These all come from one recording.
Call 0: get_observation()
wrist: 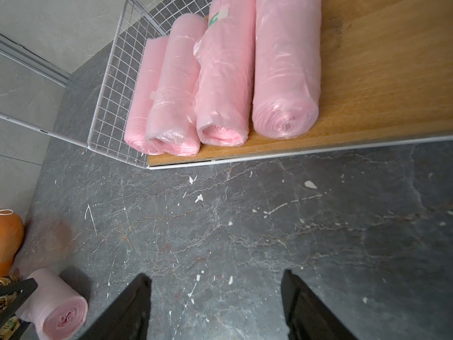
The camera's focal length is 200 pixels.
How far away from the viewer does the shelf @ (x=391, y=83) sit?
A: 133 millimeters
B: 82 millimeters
A
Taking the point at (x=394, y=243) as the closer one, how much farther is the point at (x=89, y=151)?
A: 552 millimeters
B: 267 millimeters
B
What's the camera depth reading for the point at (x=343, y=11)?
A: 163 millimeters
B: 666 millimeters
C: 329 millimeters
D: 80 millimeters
A
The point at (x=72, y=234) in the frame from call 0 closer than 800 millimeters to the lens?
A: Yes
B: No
A
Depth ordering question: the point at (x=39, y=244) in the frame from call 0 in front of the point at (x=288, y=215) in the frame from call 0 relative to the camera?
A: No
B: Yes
A
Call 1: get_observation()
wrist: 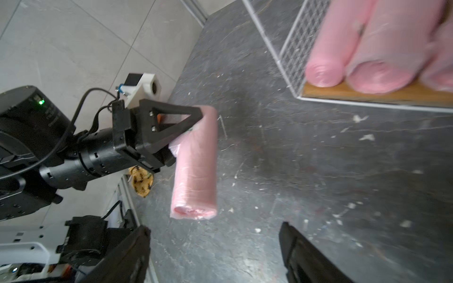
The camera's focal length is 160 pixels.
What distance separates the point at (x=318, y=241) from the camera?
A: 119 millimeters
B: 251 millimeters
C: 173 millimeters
C
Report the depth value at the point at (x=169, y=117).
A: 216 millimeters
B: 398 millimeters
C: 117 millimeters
A
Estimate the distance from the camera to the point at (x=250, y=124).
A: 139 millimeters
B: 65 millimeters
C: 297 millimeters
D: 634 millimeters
C
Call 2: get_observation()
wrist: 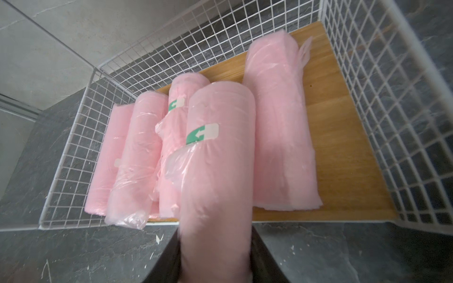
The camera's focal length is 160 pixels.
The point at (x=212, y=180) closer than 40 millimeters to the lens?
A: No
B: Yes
A
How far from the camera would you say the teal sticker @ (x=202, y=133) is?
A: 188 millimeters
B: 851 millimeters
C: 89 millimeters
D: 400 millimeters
C
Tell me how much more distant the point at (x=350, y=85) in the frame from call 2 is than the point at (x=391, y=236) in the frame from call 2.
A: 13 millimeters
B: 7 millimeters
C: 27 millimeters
C
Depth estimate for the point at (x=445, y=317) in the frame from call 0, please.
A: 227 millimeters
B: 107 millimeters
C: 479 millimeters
B
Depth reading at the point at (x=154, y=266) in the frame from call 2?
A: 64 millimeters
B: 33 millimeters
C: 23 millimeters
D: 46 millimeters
A
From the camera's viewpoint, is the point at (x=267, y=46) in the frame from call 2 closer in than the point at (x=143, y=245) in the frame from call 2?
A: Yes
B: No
A
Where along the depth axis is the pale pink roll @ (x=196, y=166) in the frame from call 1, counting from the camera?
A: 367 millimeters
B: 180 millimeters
B
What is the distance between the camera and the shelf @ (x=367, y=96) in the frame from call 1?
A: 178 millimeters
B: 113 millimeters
A
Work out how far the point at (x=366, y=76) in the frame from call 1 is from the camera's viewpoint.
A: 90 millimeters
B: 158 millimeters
B
